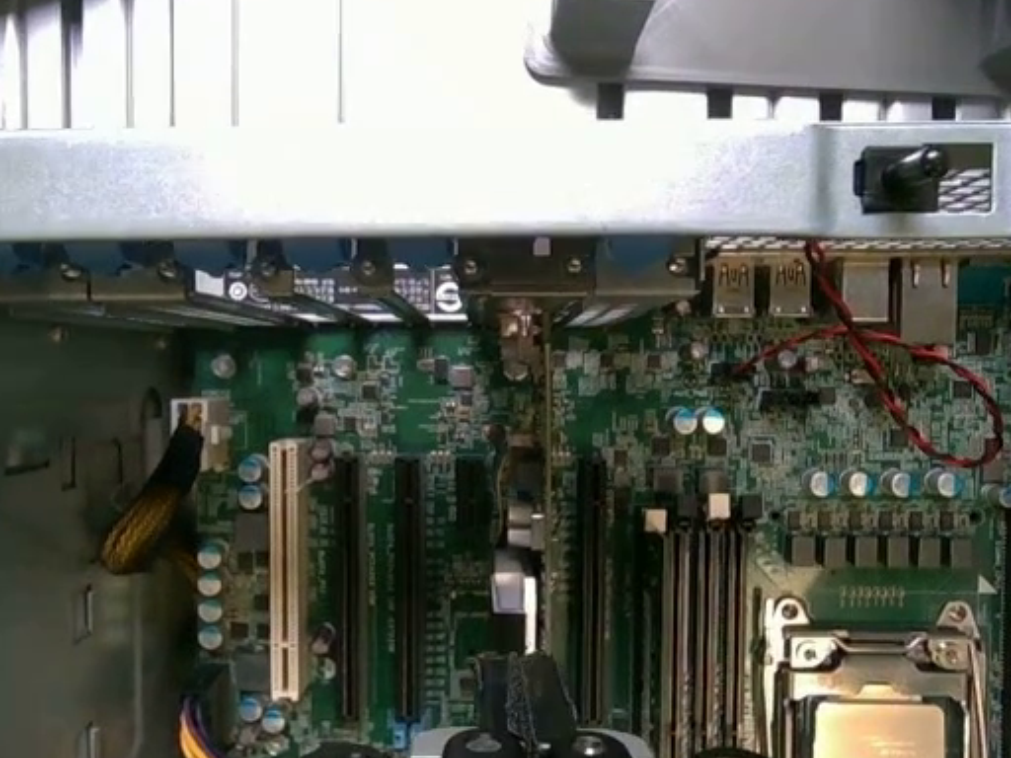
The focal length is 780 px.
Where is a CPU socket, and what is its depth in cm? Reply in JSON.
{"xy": [873, 707], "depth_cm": 25.5}
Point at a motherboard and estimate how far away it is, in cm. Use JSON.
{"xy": [688, 508], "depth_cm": 24.6}
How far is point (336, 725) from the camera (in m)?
0.270
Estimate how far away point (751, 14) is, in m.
0.272
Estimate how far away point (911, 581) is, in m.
0.260
